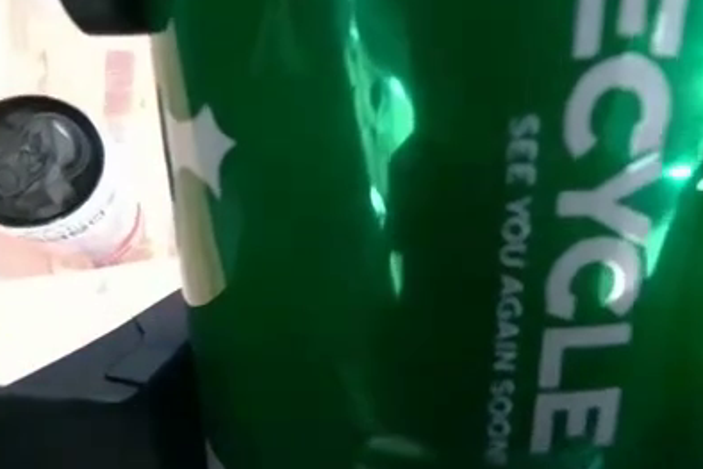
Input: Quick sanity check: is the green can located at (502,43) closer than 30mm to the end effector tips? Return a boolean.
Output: false
